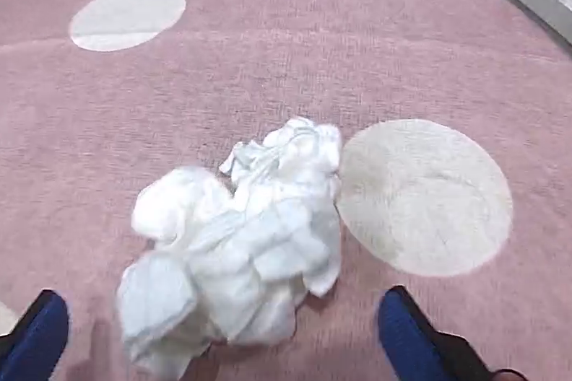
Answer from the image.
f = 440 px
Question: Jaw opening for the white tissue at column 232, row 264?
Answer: 63 mm

